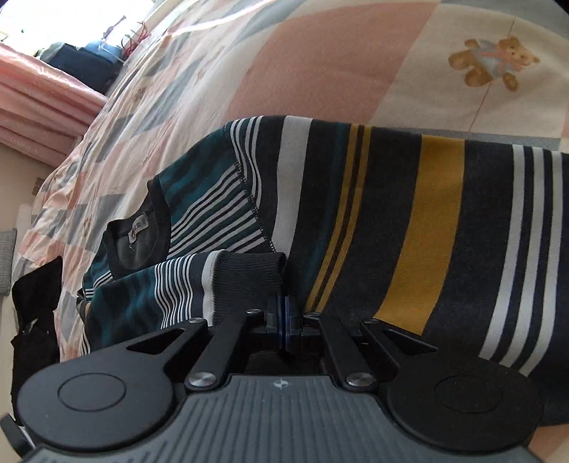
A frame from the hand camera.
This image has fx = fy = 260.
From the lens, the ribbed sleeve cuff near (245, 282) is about 17.3cm away.
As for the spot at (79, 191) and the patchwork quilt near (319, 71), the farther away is the spot at (79, 191).
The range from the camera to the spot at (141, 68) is 63.6cm.
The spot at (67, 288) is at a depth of 51.8cm.
